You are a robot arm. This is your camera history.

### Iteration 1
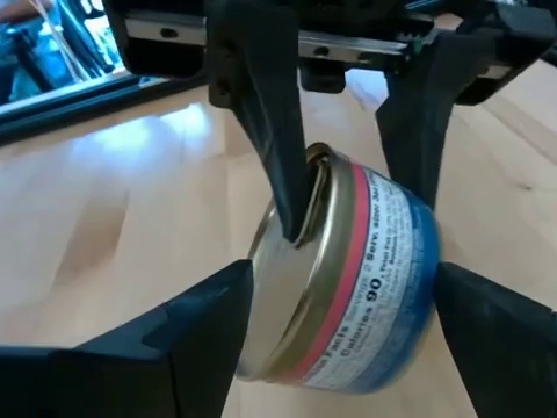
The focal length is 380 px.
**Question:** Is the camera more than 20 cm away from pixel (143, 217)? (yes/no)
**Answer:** Yes

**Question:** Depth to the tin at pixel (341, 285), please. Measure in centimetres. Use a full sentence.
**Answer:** The picture puts the tin at pixel (341, 285) at a depth of 10.2 cm.

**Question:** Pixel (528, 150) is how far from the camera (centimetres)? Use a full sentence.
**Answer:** The camera is separated from pixel (528, 150) by 26.1 cm.

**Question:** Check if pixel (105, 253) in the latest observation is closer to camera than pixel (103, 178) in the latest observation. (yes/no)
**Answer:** Yes

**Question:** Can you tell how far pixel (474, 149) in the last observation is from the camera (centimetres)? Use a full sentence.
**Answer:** Pixel (474, 149) in the last observation sits 27.9 cm from the camera.


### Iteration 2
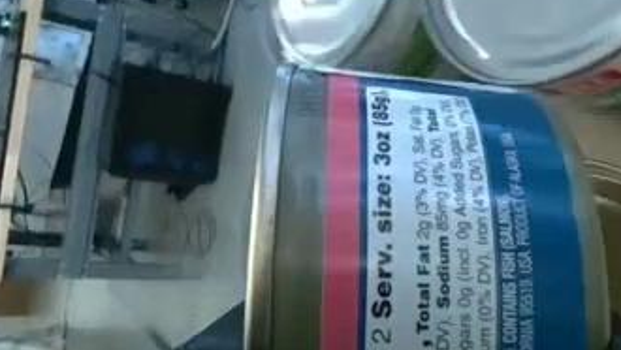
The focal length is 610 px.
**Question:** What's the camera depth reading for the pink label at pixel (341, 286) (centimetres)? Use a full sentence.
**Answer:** Looking through the camera, the pink label at pixel (341, 286) is about 7.0 cm away.

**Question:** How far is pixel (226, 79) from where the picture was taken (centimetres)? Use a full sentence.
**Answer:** The estimated depth of pixel (226, 79) from the camera is 271.5 cm.

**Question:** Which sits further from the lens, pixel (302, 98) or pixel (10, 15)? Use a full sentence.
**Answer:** Looking at pixel (10, 15) and pixel (302, 98), the one further back is pixel (10, 15).

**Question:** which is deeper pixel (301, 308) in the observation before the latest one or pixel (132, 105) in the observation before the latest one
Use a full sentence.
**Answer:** Between pixel (301, 308) in the observation before the latest one and pixel (132, 105) in the observation before the latest one, the one lying at greater depth is pixel (132, 105) in the observation before the latest one.

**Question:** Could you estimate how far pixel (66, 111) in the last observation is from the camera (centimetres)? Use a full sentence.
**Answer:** Pixel (66, 111) in the last observation sits 292.7 cm from the camera.

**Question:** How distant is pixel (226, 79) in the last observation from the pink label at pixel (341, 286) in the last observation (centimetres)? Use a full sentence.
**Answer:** A string stretched from the pink label at pixel (341, 286) in the last observation to pixel (226, 79) in the last observation would measure 270.3 cm.

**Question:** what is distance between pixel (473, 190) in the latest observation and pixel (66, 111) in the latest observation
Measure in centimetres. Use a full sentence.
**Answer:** Between pixel (473, 190) in the latest observation and pixel (66, 111) in the latest observation, the distance is 308.6 cm.

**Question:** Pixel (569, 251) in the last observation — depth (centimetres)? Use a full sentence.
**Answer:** The distance between the lens and pixel (569, 251) in the last observation is 7.4 cm.

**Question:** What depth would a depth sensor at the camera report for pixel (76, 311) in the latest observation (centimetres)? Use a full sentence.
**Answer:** Pixel (76, 311) in the latest observation lies at roughly 428.8 cm from the camera.

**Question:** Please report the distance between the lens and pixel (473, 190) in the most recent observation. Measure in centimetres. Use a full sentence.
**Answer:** From the lens, pixel (473, 190) in the most recent observation is about 7.6 cm away.

